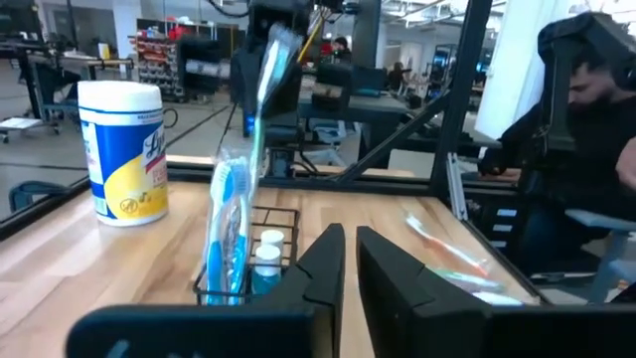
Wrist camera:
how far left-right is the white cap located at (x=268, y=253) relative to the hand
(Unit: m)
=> left 0.059 m
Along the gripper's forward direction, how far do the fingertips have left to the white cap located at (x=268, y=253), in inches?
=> 6.3 in
